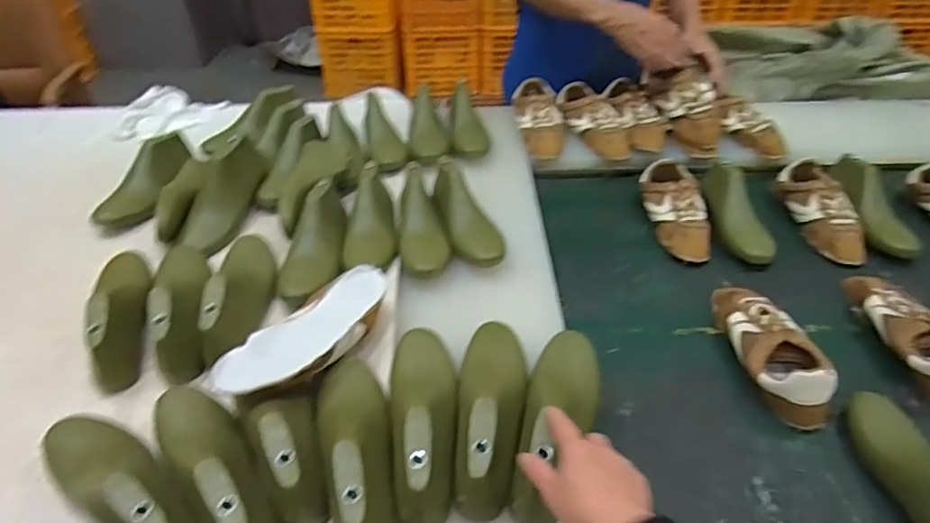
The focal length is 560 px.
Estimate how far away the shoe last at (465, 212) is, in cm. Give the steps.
Opposite edges: (438, 161), (501, 260)
Actual span across the line of sight: about 19.0 cm
Span in the image = sqrt((501 - 438)^2 + (260 - 161)^2) = 117 px
Distance = focal length * actual span / span in the image = 560 * 19.0 / 117 = 90.9 cm
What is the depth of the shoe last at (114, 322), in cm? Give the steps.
Opposite edges: (125, 251), (106, 392)
Actual span across the line of sight: about 19.4 cm
Span in the image = sqrt((125 - 106)^2 + (392 - 251)^2) = 142 px
Distance = focal length * actual span / span in the image = 560 * 19.4 / 142 = 76.5 cm
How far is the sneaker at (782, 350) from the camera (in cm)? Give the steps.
Opposite edges: (728, 286), (822, 427)
Actual span across the line of sight: about 23.4 cm
Span in the image = sqrt((822 - 728)^2 + (427 - 286)^2) = 169 px
Distance = focal length * actual span / span in the image = 560 * 23.4 / 169 = 77.5 cm
